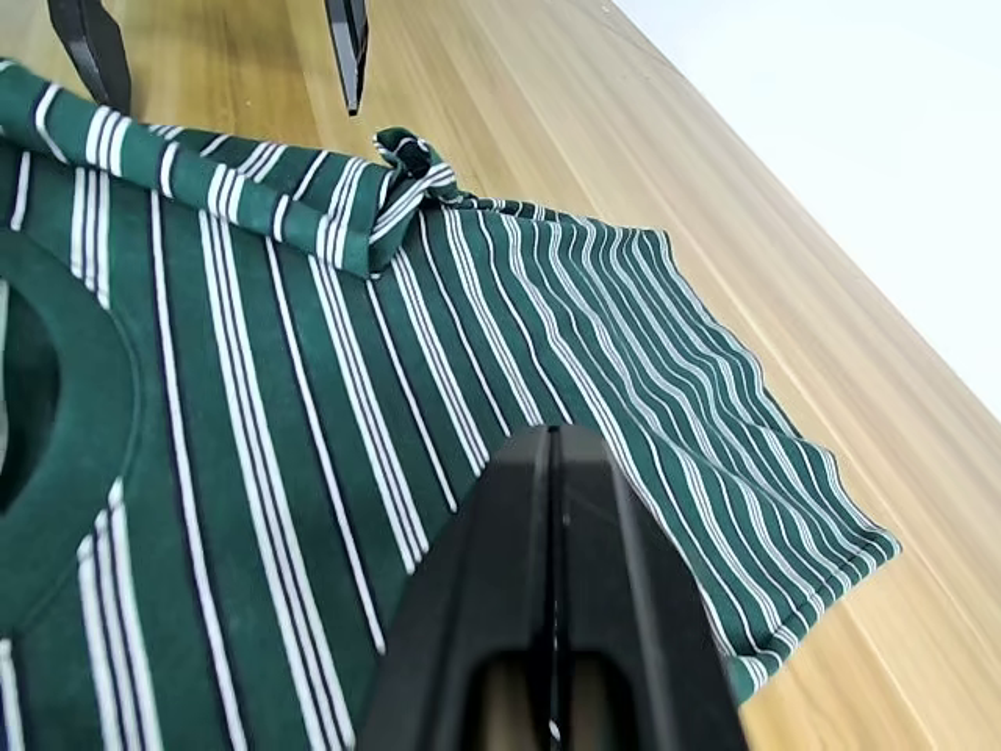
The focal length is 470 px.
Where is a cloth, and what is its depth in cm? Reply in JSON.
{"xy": [304, 337], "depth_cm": 18.2}
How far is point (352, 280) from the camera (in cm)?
21.1
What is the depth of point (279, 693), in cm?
12.2
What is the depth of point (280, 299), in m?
0.19
